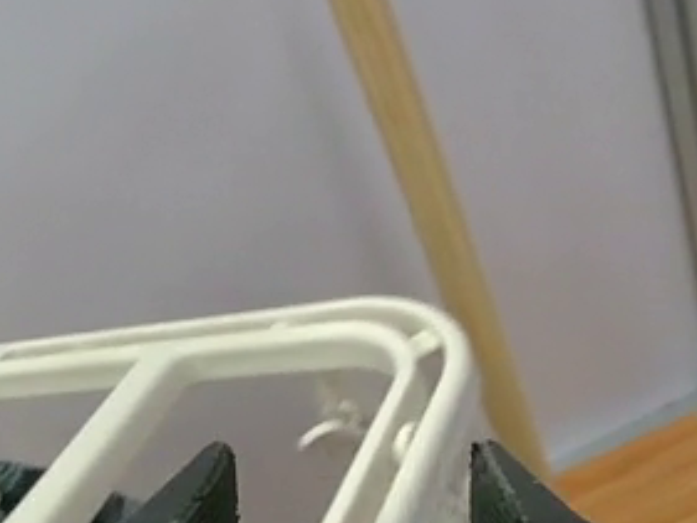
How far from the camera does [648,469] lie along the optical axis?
2.485 feet

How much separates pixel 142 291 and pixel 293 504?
224 mm

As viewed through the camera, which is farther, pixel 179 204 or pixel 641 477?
pixel 641 477

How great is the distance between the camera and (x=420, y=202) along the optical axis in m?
0.467

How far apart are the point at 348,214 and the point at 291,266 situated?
0.054 meters

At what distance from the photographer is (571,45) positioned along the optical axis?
66.0 cm

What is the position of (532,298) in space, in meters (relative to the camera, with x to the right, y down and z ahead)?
(0.143, 0.030, 0.745)

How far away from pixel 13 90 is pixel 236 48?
0.446 ft

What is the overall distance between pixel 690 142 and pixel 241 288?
338 mm

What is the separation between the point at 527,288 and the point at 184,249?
26.3cm

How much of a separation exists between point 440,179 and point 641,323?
0.388m

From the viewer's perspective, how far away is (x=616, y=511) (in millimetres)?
732

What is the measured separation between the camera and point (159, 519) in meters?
0.111

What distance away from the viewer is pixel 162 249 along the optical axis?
65.2 centimetres

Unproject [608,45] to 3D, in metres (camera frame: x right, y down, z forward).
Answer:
(0.178, -0.146, 0.667)

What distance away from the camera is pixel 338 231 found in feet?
2.224

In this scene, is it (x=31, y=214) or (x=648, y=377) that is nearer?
(x=31, y=214)

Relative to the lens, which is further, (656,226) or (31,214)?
(656,226)

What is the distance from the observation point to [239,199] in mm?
650

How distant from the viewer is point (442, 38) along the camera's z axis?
0.637 m

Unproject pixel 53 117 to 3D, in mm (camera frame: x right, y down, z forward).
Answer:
(-180, -87, 598)
